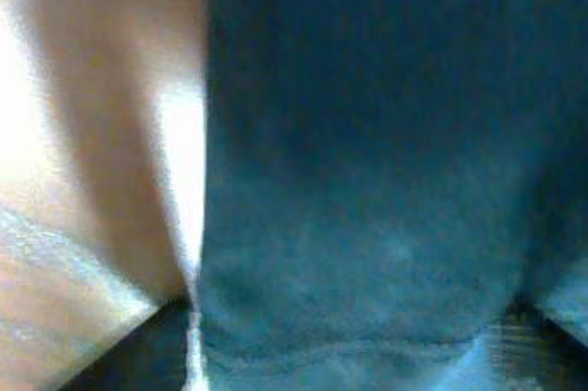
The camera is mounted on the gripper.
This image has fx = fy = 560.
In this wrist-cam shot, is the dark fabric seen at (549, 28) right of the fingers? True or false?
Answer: true
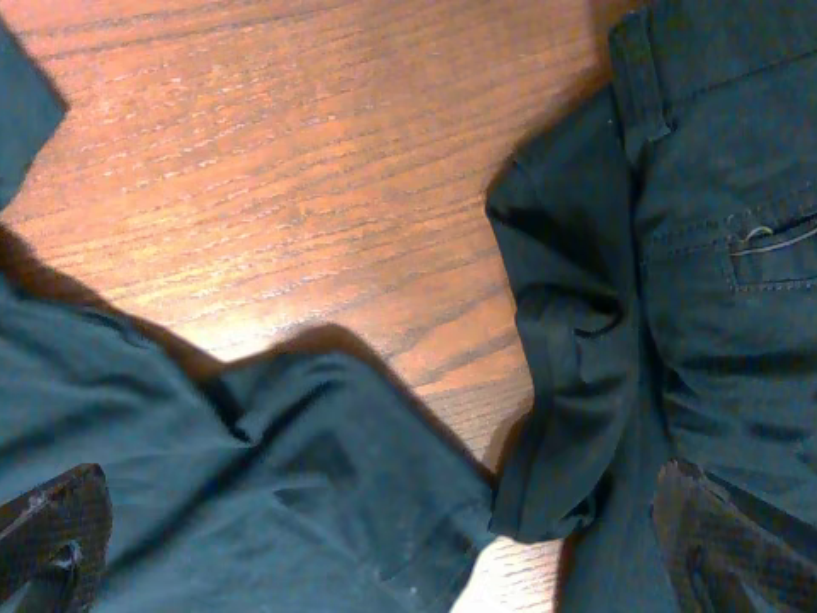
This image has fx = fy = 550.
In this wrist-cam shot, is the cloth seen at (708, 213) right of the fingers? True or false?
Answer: true
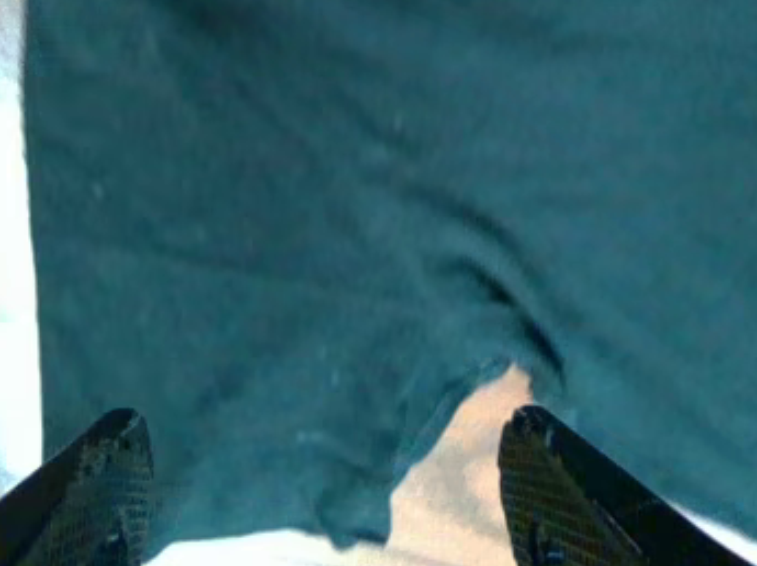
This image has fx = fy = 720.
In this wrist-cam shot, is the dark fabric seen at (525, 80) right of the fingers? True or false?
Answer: true
